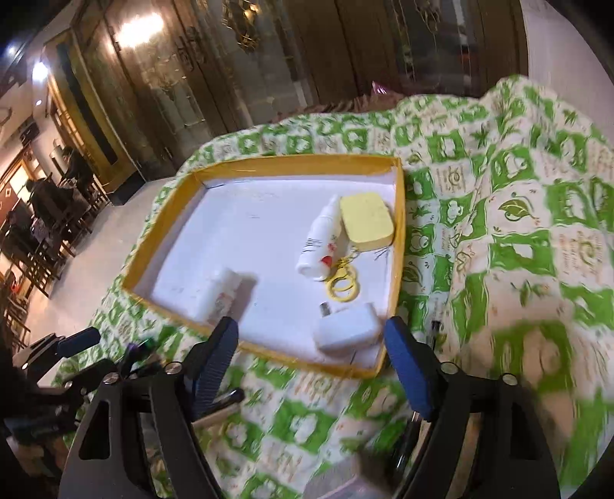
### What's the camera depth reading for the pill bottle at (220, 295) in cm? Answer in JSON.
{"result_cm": 20.7}

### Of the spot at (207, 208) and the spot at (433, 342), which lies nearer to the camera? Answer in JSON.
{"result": "spot at (433, 342)"}

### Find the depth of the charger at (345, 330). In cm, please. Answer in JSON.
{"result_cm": 15.4}

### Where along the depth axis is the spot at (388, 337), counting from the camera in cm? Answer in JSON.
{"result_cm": 10.2}

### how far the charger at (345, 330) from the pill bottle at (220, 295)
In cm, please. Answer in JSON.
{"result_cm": 12.0}

